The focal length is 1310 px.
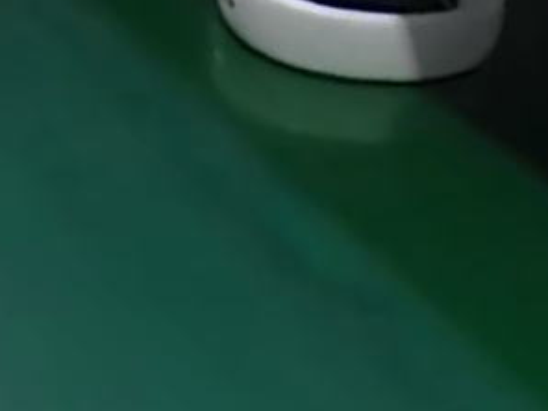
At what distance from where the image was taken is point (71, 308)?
0.568 meters

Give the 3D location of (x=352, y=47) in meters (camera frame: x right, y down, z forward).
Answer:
(0.049, -0.097, 0.802)

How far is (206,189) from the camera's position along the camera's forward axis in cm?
65.4

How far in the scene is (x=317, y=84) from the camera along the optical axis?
0.785 meters

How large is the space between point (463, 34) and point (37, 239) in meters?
0.327

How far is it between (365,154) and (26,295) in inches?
11.31

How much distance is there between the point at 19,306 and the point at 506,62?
0.947 metres

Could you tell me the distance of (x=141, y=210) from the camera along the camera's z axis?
0.638 m

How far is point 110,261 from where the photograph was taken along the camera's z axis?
1.986 feet

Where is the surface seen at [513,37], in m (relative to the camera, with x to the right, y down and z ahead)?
(0.253, -0.177, 1.362)

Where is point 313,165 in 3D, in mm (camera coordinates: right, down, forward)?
(25, -24, 796)

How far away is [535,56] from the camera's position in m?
1.401

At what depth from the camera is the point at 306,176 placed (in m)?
0.799

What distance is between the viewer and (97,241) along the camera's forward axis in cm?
61.3

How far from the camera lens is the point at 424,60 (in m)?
0.830
